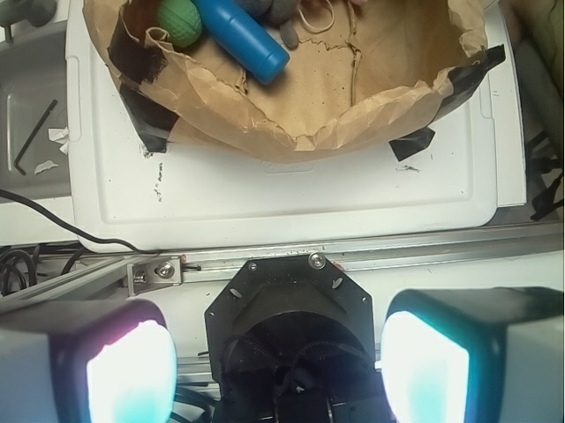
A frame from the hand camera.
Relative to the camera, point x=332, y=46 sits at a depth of 27.7 cm.
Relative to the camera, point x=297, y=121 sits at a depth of 28.2 cm.
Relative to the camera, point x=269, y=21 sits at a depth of 27.5 cm.
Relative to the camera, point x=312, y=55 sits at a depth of 27.9 cm.
